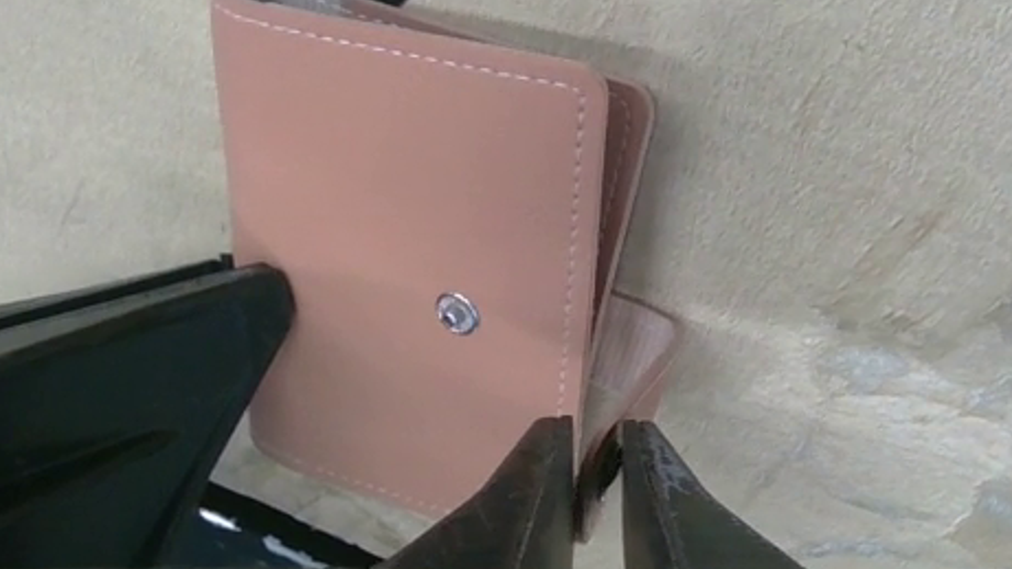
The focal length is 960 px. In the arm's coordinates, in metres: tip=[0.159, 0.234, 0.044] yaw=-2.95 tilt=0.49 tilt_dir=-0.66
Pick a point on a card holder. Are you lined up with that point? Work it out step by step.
Card holder: pixel (409, 247)
Going straight down, the gripper lands at: (659, 348)
Gap right in the image ≈ -0.043 m
Gap up in the image ≈ 0.020 m
Image right, in the arm's axes = (cos(yaw), sin(yaw)) = (cos(-2.95), sin(-2.95)) = (-0.982, -0.190)
Image up, in the arm's axes = (-sin(yaw), cos(yaw)) = (0.190, -0.982)
Move = gap right × image right + gap up × image up = -0.043 × (-0.982, -0.190) + 0.020 × (0.190, -0.982) = (0.046, -0.011) m
New position = tip + move = (0.159, 0.234) + (0.046, -0.011) = (0.205, 0.223) m
Length of the move = √(0.046² + (-0.011)²) = 0.047 m
Lined up (within 0.02 m)? 0.047 ≥ 0.02, so no
